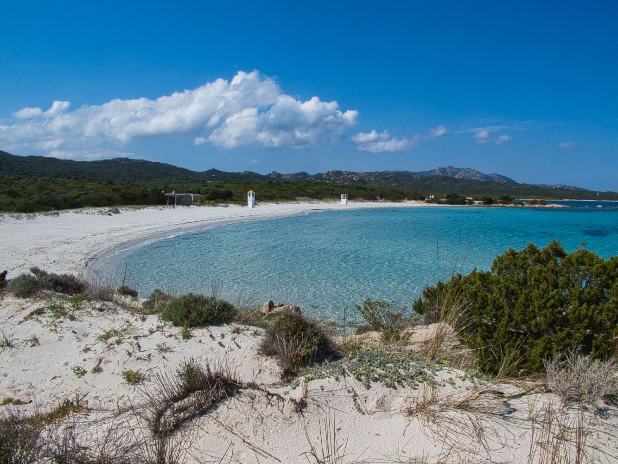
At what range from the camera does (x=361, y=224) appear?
3041 centimetres

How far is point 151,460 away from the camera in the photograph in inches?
86.6

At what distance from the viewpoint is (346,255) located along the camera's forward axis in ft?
53.9

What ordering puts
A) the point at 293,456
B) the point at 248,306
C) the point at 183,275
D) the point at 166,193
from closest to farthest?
the point at 293,456
the point at 248,306
the point at 183,275
the point at 166,193

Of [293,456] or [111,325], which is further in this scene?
[111,325]

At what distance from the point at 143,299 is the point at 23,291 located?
2009 millimetres

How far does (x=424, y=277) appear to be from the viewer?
40.4ft

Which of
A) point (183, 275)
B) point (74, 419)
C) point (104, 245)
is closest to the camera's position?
point (74, 419)

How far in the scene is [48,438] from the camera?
2586mm

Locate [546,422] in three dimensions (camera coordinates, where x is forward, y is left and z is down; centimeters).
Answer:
(256, -166, 133)

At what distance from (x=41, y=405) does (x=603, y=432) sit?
4.61m

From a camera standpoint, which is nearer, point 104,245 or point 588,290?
point 588,290

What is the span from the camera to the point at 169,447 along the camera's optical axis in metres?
2.50

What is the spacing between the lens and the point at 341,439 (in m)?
2.57

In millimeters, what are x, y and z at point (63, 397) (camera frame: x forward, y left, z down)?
(3691, 2469, 1669)

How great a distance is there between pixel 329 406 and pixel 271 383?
0.95 metres

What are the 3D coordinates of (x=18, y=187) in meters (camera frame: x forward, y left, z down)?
(34.00, 26.91, -4.11)

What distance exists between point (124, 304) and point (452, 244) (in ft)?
59.4

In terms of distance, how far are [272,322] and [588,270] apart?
3948 mm

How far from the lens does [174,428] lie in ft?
8.64

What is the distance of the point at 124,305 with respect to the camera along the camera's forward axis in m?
6.54

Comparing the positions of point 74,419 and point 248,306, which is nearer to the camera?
point 74,419

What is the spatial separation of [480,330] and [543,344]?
607mm
